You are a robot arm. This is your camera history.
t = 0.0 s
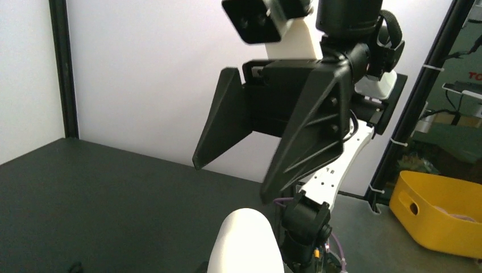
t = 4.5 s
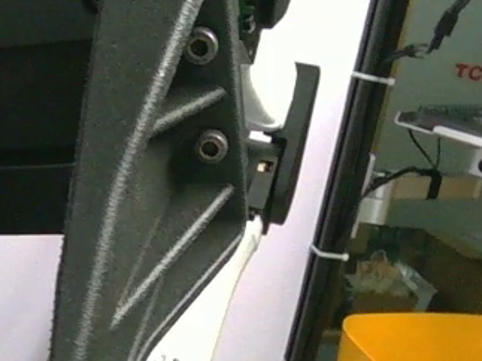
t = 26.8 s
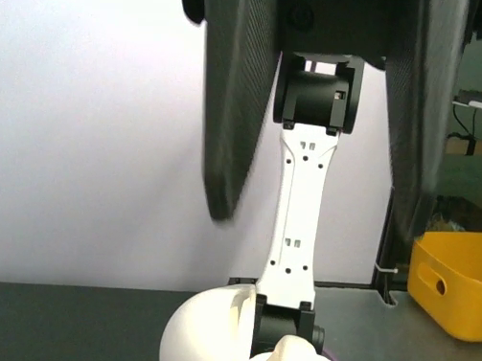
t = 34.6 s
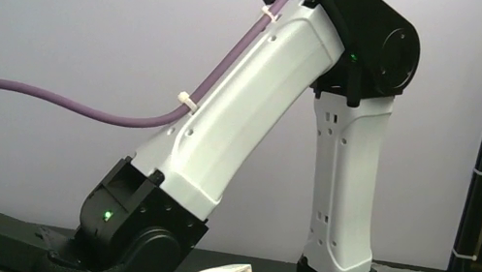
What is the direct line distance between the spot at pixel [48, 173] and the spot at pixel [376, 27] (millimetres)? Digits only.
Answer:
726
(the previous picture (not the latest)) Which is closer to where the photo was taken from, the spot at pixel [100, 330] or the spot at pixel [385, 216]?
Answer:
spot at pixel [100, 330]
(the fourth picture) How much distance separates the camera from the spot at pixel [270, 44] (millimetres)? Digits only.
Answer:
315
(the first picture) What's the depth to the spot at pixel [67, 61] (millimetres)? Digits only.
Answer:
745
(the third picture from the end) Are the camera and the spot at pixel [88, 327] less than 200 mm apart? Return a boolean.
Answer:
True
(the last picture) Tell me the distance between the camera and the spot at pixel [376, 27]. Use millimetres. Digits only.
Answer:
333
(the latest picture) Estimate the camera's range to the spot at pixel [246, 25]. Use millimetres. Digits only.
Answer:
746
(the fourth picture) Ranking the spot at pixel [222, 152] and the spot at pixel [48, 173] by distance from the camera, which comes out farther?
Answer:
spot at pixel [48, 173]
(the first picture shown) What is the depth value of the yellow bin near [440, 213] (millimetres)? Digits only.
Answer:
564
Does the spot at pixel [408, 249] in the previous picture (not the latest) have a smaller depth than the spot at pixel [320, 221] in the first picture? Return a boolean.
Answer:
False
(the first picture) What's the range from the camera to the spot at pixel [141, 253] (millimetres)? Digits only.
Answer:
468
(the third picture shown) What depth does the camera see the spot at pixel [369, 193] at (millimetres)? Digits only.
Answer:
758
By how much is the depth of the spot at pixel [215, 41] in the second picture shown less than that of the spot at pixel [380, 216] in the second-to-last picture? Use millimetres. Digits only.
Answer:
640
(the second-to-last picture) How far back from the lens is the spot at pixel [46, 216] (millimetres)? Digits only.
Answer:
741
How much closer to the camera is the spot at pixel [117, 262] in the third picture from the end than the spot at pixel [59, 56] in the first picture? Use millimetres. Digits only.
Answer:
629
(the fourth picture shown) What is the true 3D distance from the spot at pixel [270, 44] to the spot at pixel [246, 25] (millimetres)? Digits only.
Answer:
447
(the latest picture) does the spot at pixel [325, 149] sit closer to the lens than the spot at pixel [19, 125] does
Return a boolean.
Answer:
True
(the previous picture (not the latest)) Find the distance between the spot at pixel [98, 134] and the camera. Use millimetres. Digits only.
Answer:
710
